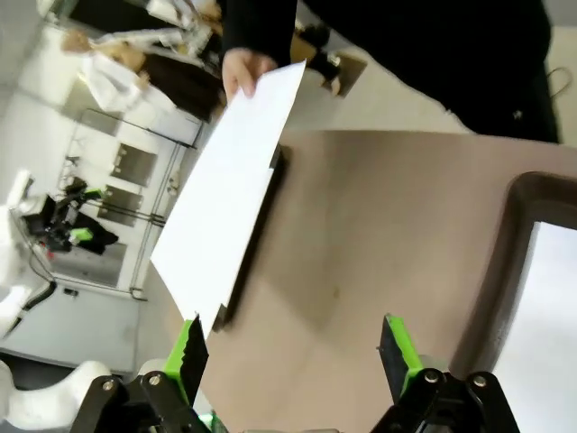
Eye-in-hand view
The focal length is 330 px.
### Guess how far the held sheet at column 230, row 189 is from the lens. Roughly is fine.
33 cm

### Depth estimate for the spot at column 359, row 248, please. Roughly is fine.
43 cm

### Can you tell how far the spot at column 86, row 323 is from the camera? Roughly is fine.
386 cm

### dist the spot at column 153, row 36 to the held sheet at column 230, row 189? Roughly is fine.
206 cm

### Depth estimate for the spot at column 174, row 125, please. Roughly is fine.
380 cm

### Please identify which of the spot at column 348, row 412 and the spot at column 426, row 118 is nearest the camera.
the spot at column 348, row 412

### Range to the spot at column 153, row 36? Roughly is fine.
177 cm

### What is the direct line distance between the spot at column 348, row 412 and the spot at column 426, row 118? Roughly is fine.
138 cm

